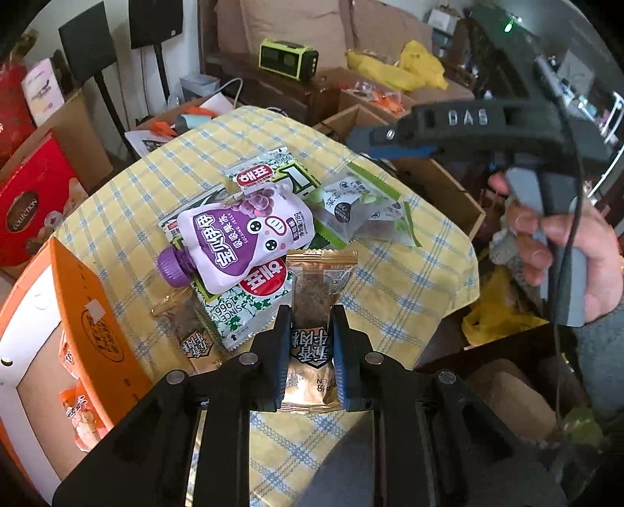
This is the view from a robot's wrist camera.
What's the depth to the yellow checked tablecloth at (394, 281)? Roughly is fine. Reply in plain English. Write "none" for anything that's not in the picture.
Seen from the camera, the yellow checked tablecloth at (394, 281) lies at a depth of 8 inches.
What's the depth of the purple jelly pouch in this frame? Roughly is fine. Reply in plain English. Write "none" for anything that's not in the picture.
Looking through the camera, the purple jelly pouch is about 7 inches away.
